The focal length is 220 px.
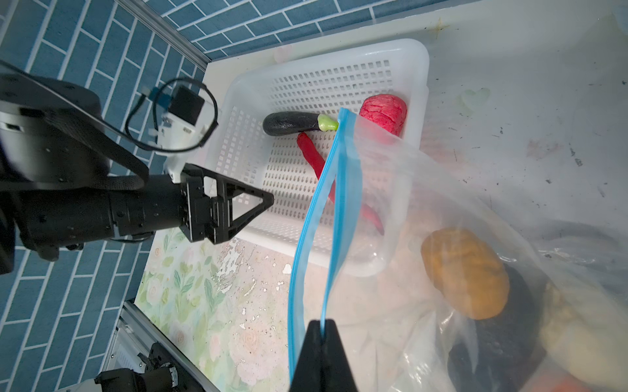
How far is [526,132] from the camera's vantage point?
0.278 metres

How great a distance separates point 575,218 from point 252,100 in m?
0.490

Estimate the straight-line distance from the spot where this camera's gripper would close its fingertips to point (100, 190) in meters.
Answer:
0.210

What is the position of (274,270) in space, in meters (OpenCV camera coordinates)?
(-0.085, 0.116, 0.418)

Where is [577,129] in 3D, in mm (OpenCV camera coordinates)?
(299, -83, 257)

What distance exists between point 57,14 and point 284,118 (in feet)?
1.754

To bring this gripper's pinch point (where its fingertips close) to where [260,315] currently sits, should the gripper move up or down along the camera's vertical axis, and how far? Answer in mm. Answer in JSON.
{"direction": "down", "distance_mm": 142}

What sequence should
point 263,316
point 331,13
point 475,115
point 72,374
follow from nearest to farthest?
point 475,115
point 263,316
point 331,13
point 72,374

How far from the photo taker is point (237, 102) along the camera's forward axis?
1.333 feet

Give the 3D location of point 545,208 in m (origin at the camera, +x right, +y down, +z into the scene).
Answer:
(0.261, 0.003, 0.256)

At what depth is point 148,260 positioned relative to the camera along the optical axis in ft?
2.076

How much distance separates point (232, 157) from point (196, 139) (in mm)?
192

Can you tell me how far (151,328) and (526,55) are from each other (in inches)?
35.23

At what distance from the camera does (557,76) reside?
275 mm

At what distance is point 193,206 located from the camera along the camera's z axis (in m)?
0.222

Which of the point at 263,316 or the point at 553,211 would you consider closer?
the point at 553,211

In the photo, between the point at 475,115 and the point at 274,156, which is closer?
the point at 475,115

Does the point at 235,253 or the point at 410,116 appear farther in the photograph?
the point at 235,253

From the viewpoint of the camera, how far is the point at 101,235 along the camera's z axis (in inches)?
7.33

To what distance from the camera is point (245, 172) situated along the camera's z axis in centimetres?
44.1

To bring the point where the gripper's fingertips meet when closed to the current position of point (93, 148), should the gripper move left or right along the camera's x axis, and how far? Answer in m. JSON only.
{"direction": "left", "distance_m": 0.157}

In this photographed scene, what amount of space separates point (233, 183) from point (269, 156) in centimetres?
24.9

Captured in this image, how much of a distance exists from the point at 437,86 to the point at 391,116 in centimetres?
11.3

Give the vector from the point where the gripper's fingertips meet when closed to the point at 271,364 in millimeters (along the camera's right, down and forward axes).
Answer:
(-82, 209, 290)

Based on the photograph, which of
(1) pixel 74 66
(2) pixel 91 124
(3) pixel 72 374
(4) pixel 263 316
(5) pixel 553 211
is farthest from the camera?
(3) pixel 72 374

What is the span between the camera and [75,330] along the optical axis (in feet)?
1.868

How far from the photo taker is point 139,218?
0.199 meters
